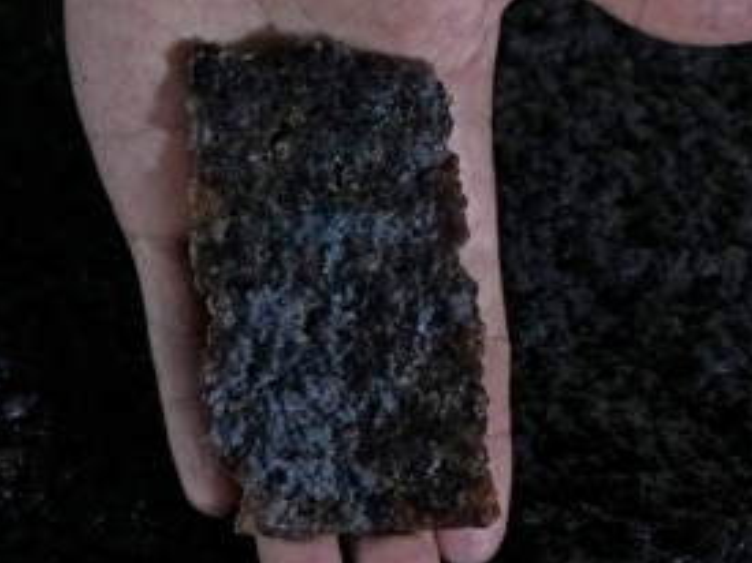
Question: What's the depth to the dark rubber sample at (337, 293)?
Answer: 67.1 cm.

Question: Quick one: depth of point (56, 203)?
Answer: 74.5 cm.

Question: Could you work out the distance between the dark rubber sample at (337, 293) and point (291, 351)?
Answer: 1.7 cm.

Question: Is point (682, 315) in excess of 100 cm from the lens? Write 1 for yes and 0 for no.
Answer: 0

